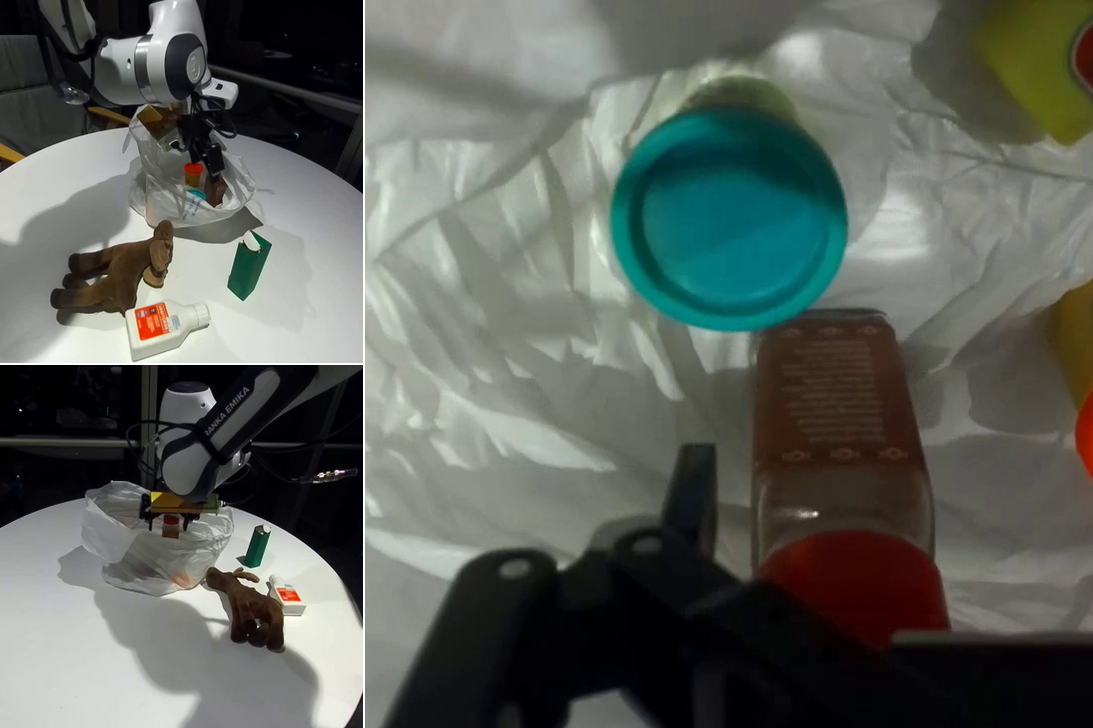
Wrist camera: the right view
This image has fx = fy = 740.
Width-wise, the teal-lidded tub at (731, 217) comes in at 5 cm.
Depth-wise, of the yellow tub at (1038, 60) and the red-capped jar at (840, 405), the nearer is the yellow tub.
